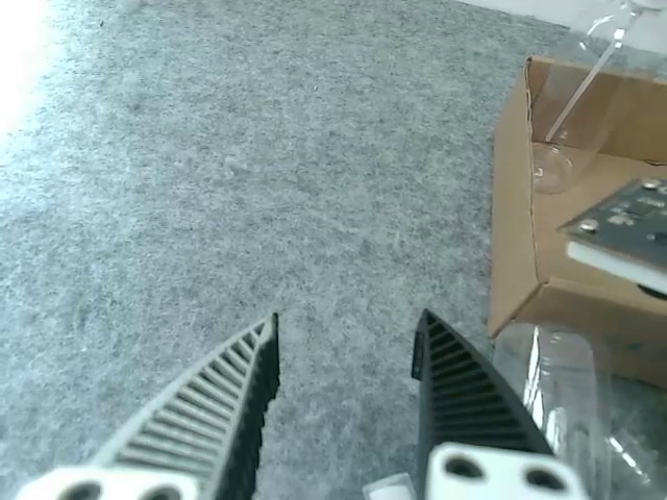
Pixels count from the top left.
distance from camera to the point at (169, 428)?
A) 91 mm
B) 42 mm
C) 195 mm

A)

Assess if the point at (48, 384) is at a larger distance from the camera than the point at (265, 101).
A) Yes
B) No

B)

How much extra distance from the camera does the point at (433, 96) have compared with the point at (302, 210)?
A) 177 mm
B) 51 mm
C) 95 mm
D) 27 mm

B)

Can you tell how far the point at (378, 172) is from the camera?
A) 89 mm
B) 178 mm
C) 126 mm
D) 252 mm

D)

